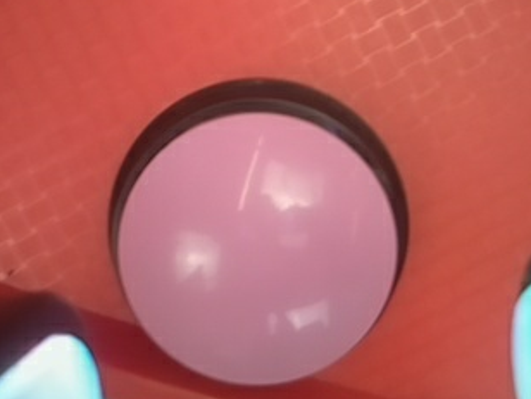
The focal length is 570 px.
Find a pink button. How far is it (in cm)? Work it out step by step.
Pixel: (259, 240)
Edge pixels: (236, 113), (290, 379)
Size in pixels = sqrt((290 - 236)^2 + (379 - 113)^2) = 271 px
True size ≈ 6.9 cm
Distance from the camera = focal length * true size / size in pixels = 570 * 6.9 / 271 = 14.5 cm
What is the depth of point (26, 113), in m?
0.168
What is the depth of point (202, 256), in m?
0.141
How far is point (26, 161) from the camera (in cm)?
16.9
